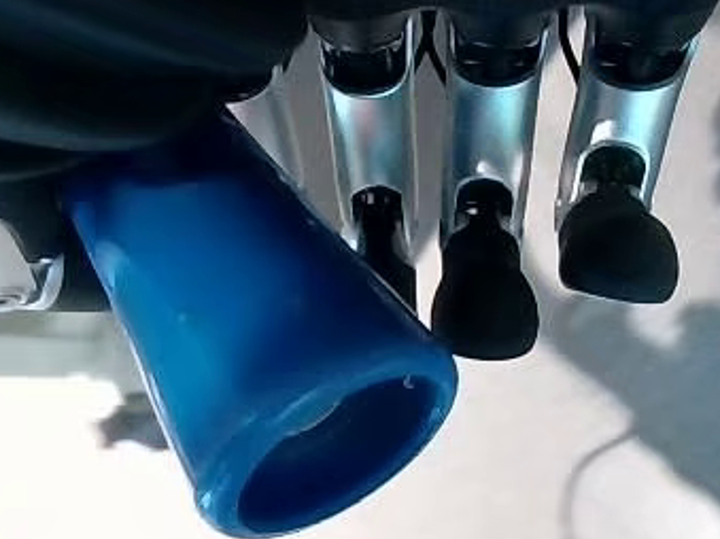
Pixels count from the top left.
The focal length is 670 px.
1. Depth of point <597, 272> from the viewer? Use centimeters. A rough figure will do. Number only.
12
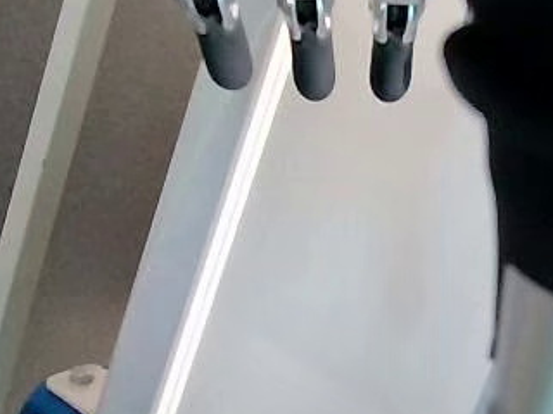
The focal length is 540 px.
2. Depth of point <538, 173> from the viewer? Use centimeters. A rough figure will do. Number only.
6
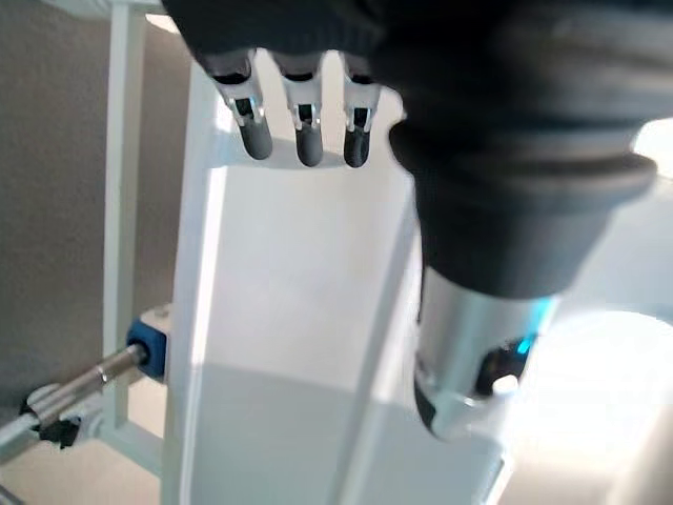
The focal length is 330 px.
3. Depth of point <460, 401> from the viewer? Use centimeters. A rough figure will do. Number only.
8
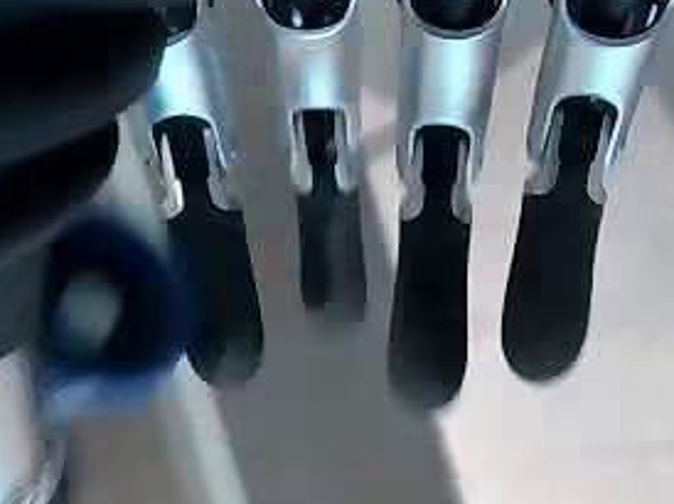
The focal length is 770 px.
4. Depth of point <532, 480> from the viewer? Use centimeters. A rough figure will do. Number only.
58
